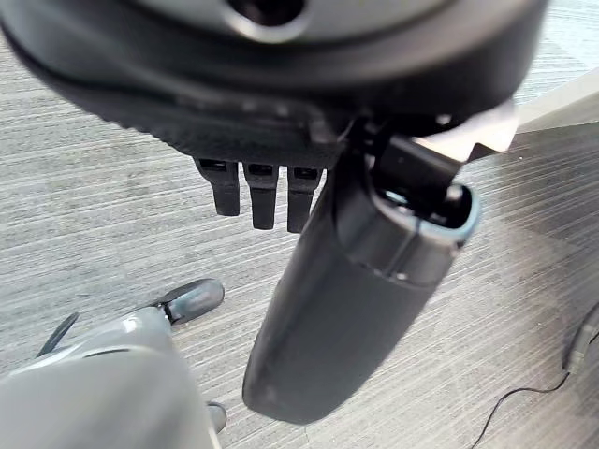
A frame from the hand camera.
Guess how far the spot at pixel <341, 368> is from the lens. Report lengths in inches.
Somewhere near 2.9in.
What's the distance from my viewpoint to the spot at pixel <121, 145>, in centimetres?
The spot at pixel <121, 145> sits about 57.1cm away.
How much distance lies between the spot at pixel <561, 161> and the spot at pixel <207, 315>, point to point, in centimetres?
Estimated: 118.6cm.
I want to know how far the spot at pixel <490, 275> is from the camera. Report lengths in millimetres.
Maybe 824mm.
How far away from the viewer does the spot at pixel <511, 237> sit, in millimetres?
That's 858mm.
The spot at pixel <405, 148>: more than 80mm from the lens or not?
No.
